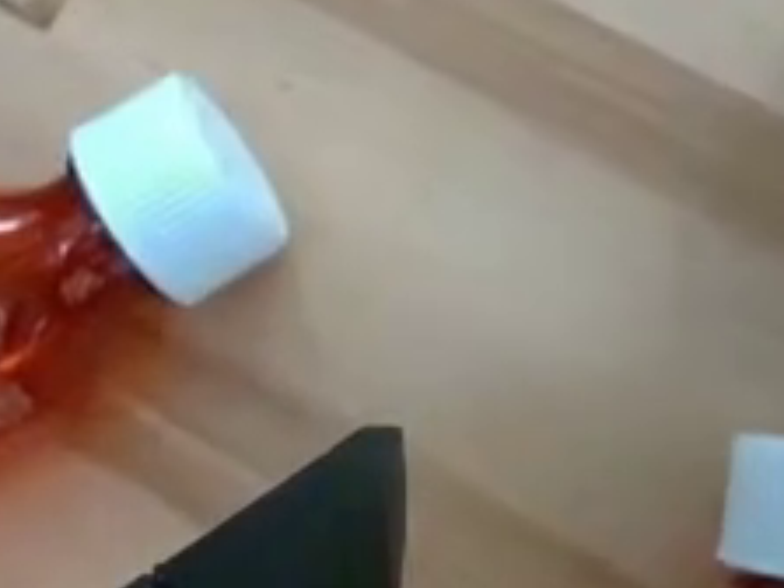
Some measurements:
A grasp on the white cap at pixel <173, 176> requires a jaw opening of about 0.02m.
